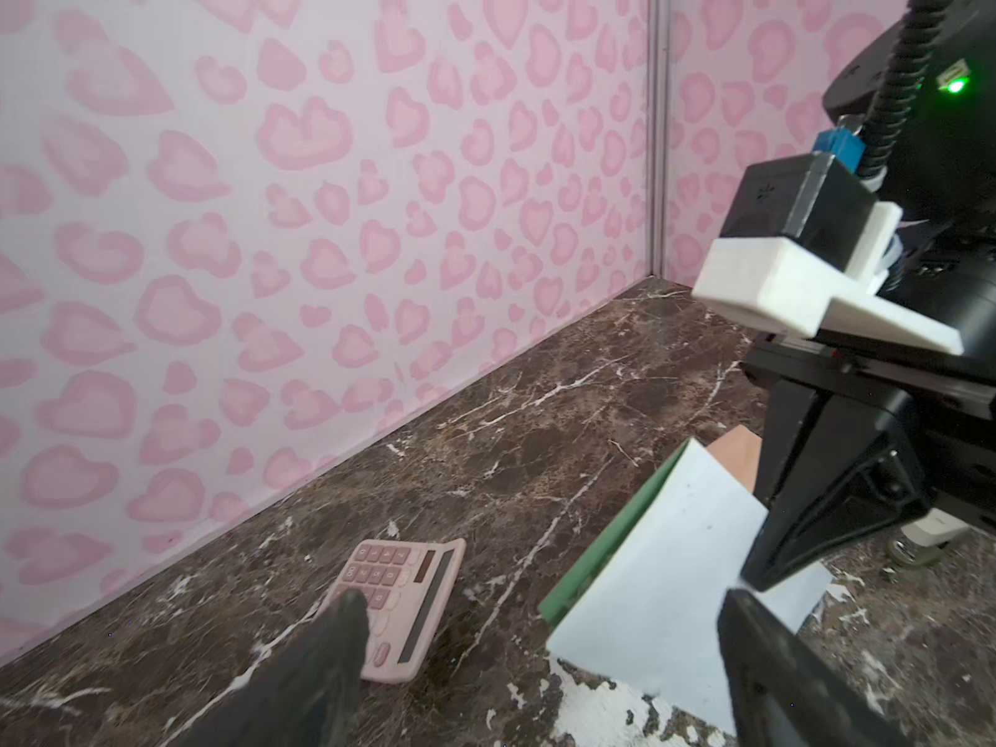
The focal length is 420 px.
[request] How far do the arm's fingertips sit from the pink calculator?
[reply] approx. 37.6 centimetres
